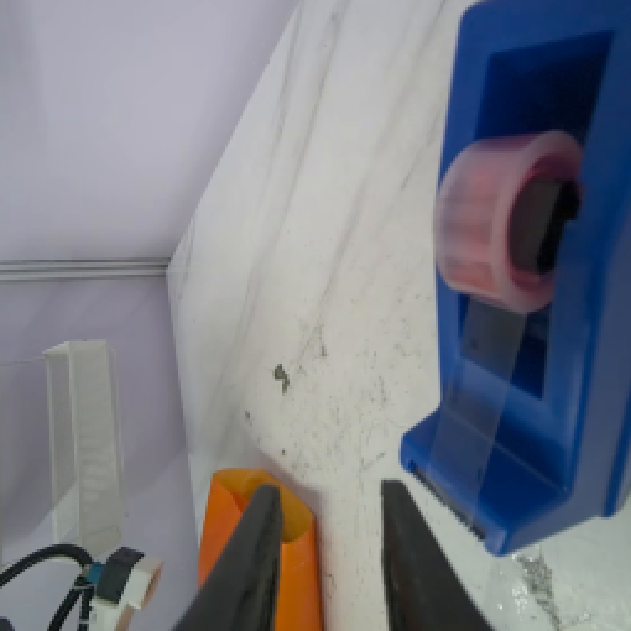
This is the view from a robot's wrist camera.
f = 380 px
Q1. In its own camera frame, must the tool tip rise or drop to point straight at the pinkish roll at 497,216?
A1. Up.

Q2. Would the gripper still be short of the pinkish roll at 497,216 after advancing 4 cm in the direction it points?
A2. Nope.

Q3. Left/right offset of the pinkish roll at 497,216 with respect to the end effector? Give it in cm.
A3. Right by 4.1 cm.

